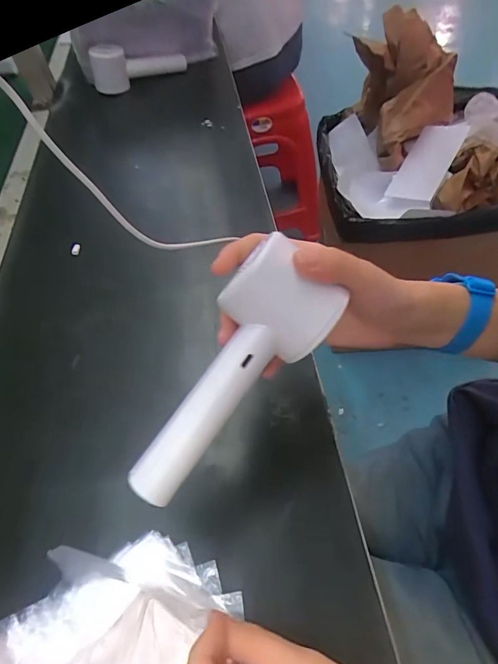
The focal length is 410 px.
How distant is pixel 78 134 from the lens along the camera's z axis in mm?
637

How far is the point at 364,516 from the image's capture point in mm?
421

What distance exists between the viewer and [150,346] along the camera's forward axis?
37.9cm

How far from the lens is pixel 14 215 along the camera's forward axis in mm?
491

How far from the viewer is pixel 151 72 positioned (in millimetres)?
699

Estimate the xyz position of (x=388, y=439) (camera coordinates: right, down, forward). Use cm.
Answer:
(34.5, 26.5, 100.6)

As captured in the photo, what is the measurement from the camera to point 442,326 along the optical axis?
0.286 m

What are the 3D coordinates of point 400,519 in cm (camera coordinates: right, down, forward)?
(15.2, 18.8, 40.9)

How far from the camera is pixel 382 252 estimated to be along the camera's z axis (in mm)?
860

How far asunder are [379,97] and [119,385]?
0.919 metres

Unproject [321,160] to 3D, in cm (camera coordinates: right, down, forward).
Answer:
(16.1, -38.2, 91.1)

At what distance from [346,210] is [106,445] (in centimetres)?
64.0

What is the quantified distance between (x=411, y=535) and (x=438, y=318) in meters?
0.246

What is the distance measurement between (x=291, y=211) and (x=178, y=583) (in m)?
1.206

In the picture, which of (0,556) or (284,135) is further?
(284,135)

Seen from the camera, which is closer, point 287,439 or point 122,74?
point 287,439

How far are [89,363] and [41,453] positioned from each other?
0.084 m

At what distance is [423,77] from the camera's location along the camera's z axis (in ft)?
3.162

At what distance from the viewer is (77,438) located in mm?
343

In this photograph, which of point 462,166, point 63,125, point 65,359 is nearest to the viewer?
point 65,359

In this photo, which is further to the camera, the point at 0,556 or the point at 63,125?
the point at 63,125

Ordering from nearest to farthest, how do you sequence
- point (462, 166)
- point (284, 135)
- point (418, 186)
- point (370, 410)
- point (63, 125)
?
point (63, 125) → point (462, 166) → point (418, 186) → point (370, 410) → point (284, 135)

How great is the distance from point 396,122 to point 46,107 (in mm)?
825
